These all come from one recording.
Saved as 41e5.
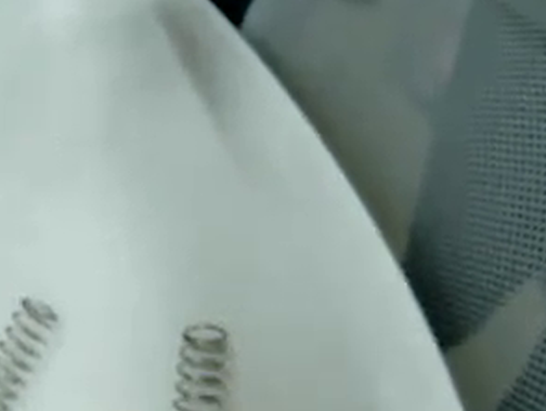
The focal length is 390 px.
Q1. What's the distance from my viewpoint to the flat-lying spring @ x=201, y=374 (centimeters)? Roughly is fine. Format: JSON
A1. {"result_cm": 12}

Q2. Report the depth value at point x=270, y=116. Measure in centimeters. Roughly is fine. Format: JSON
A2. {"result_cm": 22}

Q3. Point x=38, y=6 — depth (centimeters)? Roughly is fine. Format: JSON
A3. {"result_cm": 31}

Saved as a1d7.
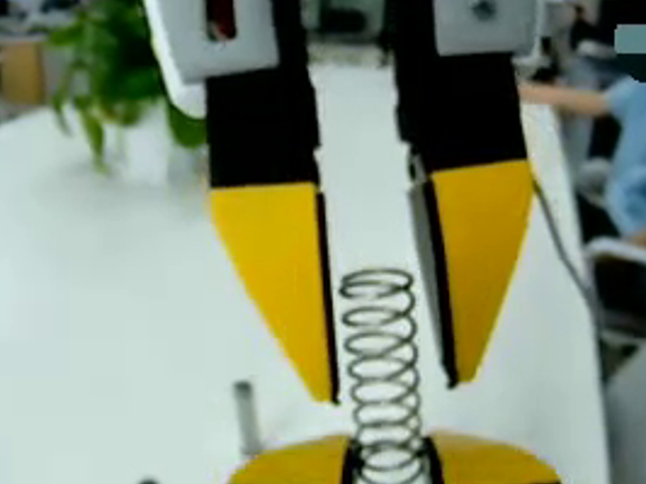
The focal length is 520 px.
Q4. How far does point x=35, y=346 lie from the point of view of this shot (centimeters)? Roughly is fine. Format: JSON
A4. {"result_cm": 37}

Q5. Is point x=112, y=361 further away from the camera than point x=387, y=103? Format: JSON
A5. {"result": false}

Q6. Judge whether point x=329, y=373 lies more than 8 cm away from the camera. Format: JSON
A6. {"result": true}

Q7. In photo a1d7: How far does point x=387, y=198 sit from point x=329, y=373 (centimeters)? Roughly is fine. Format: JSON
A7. {"result_cm": 58}

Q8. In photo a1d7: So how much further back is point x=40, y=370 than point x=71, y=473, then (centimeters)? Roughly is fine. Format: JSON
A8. {"result_cm": 8}

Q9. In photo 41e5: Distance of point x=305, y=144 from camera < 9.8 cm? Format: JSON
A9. {"result": false}

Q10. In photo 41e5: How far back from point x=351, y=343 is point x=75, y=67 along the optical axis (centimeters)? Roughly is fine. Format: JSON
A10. {"result_cm": 9}

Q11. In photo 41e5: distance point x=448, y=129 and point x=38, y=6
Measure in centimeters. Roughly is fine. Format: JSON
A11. {"result_cm": 38}

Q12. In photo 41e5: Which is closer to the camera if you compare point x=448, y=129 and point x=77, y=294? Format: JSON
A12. {"result": "point x=77, y=294"}

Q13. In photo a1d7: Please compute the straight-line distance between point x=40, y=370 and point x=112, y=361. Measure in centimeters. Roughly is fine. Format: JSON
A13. {"result_cm": 6}

